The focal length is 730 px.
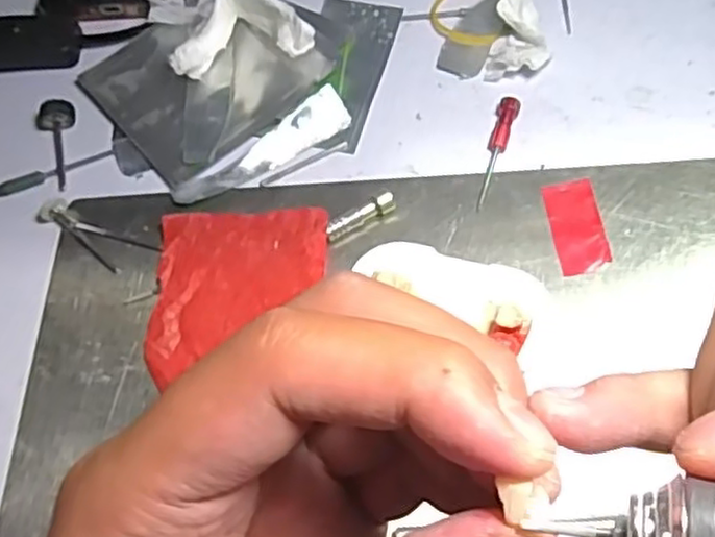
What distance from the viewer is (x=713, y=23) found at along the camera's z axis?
342mm

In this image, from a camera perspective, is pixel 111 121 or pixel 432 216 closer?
pixel 432 216

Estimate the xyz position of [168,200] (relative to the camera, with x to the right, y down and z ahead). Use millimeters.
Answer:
(-84, -32, 345)

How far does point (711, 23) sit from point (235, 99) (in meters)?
0.24

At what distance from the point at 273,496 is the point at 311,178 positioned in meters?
0.20

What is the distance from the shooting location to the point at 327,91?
1.149 ft

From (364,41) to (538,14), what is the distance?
8.9 cm

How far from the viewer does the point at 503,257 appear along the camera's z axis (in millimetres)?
305

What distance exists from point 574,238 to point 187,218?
16.8 cm

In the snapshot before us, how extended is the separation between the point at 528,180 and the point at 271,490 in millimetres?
207

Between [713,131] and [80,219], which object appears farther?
[80,219]

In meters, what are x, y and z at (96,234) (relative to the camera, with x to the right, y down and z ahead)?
(-0.114, -0.016, 0.341)

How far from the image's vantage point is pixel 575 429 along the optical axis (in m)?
0.13

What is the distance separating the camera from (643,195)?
307 millimetres

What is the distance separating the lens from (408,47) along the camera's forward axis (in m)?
0.36

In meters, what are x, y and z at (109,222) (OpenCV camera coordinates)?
(-0.109, -0.022, 0.344)

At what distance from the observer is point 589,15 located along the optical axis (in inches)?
13.97

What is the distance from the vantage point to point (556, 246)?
303mm

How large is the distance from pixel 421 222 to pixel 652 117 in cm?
12.0

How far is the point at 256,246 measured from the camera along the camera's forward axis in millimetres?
320
